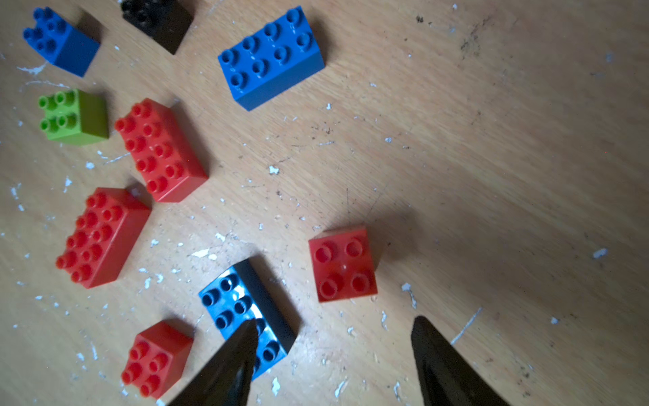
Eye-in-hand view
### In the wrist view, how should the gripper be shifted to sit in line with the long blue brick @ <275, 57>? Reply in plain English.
Needs 1.3 in left and 3.9 in up to point at the long blue brick @ <275, 57>.

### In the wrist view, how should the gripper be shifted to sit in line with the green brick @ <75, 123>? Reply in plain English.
Needs 7.4 in left and 2.4 in up to point at the green brick @ <75, 123>.

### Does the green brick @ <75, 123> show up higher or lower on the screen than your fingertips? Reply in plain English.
The green brick @ <75, 123> is higher in the image.

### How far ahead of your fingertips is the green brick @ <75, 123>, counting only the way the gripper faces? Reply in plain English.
4.3 in along the approach axis.

